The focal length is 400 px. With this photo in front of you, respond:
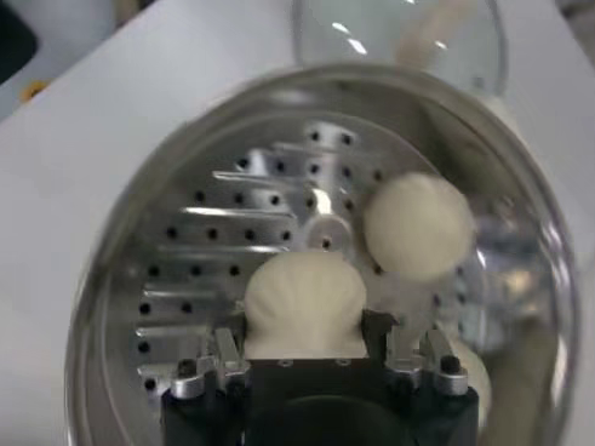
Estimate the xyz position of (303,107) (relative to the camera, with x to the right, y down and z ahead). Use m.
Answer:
(0.004, -0.078, 0.270)

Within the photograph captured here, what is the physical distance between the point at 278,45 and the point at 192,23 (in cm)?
9.0

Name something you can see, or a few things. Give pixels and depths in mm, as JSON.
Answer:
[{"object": "bun", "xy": [304, 307], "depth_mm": 218}]

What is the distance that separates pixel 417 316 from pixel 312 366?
0.555 ft

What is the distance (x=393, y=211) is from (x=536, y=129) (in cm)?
39.1

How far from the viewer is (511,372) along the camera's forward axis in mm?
296

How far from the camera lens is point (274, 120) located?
269mm

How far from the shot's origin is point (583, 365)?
18.93 inches

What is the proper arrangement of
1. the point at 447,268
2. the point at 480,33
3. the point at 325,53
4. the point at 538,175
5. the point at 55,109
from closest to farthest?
the point at 538,175, the point at 447,268, the point at 55,109, the point at 325,53, the point at 480,33

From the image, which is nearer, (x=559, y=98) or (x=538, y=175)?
(x=538, y=175)

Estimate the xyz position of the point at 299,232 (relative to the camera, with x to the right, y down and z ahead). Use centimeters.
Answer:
(0.1, 0.6, 27.6)

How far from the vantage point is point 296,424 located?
0.126 meters

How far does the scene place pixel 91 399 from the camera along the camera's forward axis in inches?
7.87

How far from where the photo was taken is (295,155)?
27.5 cm

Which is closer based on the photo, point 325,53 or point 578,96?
point 325,53

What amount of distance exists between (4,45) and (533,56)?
3.022 feet

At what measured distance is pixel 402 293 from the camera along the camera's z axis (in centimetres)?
30.1

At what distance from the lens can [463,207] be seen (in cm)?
27.2
